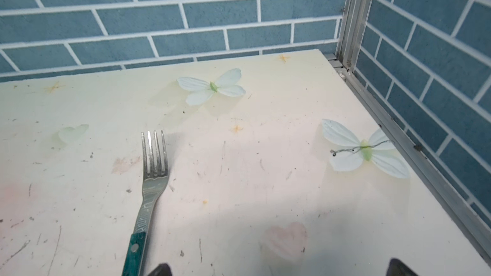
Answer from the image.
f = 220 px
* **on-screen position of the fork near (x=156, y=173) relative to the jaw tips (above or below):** Above
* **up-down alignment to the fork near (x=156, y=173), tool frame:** Down by 4 cm
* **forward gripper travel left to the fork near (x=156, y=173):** 13 cm
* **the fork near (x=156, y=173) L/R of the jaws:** Left
